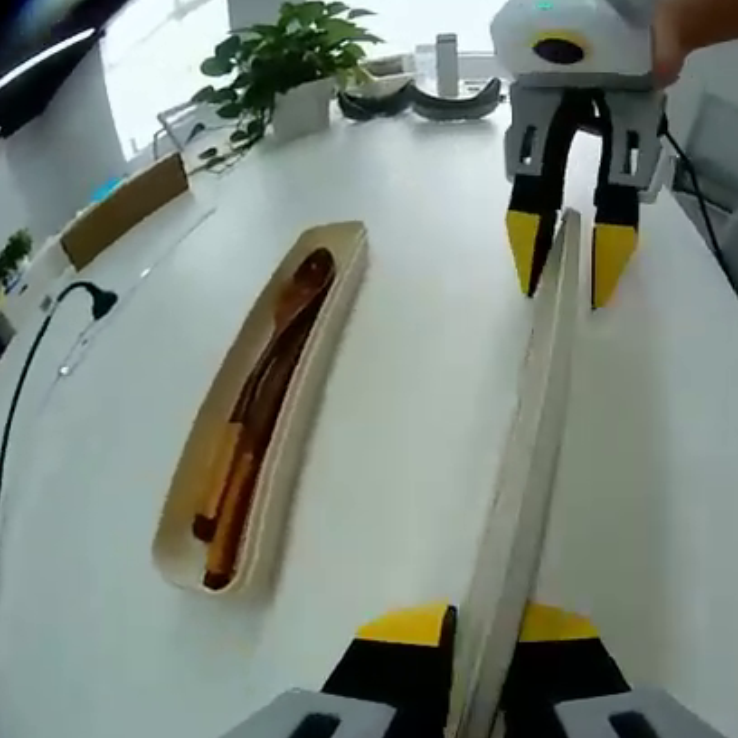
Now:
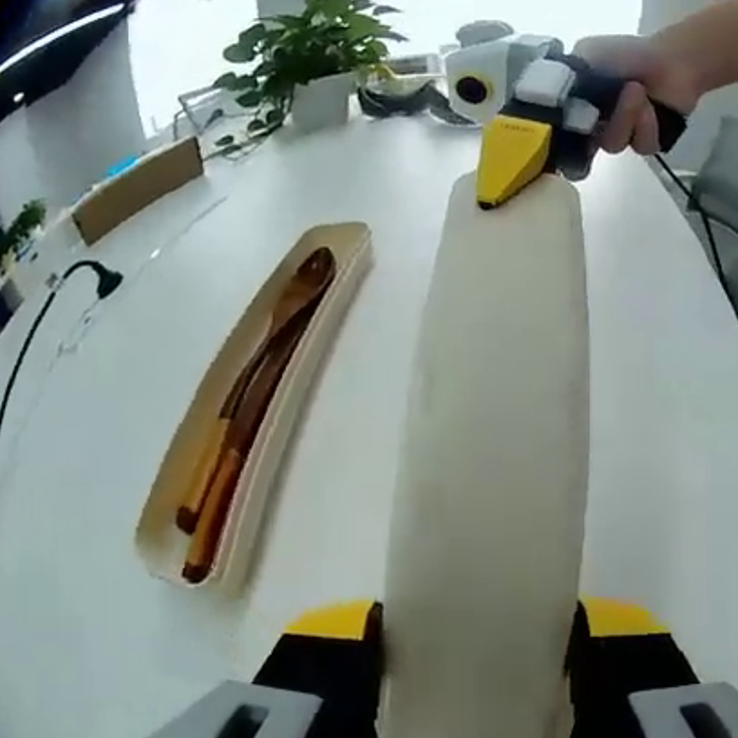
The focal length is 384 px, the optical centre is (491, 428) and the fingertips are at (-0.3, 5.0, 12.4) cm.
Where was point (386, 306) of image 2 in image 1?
[388, 302]
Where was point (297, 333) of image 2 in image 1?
[302, 335]
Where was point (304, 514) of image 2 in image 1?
[325, 512]
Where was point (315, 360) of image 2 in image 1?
[324, 359]
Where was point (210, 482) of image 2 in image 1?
[226, 487]
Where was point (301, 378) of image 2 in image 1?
[311, 378]
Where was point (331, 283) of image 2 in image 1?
[333, 282]
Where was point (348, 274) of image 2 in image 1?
[348, 272]
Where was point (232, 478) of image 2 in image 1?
[249, 482]
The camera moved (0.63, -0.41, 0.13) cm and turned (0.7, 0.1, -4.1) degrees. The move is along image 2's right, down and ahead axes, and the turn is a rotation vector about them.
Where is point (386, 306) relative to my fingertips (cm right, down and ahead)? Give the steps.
In image 1: (388, 302)
Lens distortion: too large to triangulate
Depth ≈ 20.9 cm
Right of the camera ≈ -6.1 cm
Down from the camera ≈ -7.0 cm
From the fingertips = (right, down, depth) - fingertips = (-6.1, -7.0, 20.9) - (-0.3, 5.0, 12.4) = (-5.8, -12.0, 8.5) cm
Between the fingers? no
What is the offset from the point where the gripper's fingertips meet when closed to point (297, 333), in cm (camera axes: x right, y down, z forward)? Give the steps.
In image 1: (302, 335)
Lens distortion: too large to triangulate
Depth ≈ 17.9 cm
Right of the camera ≈ -10.2 cm
Down from the camera ≈ -4.9 cm
From the fingertips = (right, down, depth) - fingertips = (-10.2, -4.9, 17.9) - (-0.3, 5.0, 12.4) = (-9.9, -9.9, 5.5) cm
Between the fingers? no
